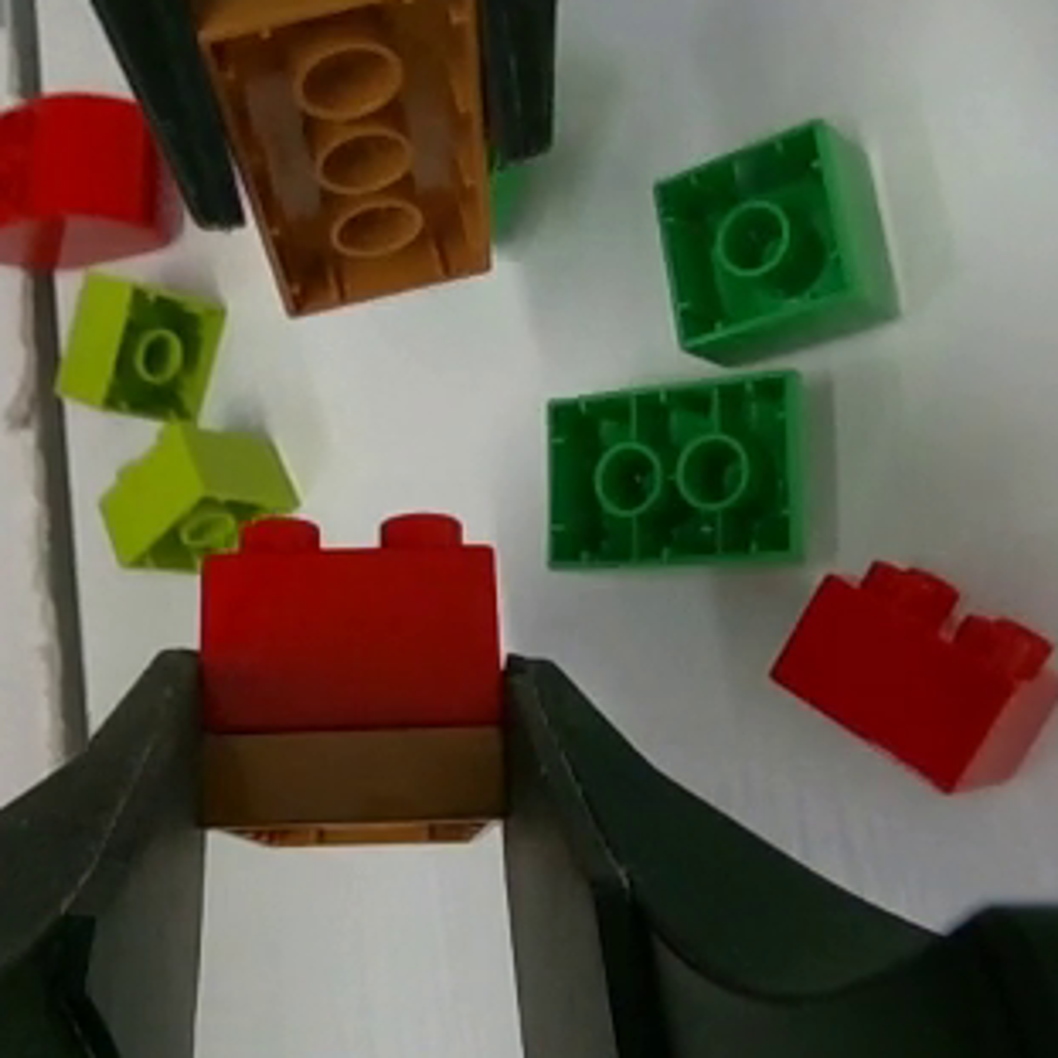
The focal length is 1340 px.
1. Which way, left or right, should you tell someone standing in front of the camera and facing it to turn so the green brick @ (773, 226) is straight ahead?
left
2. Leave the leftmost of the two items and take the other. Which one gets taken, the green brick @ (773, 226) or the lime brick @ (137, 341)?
the green brick
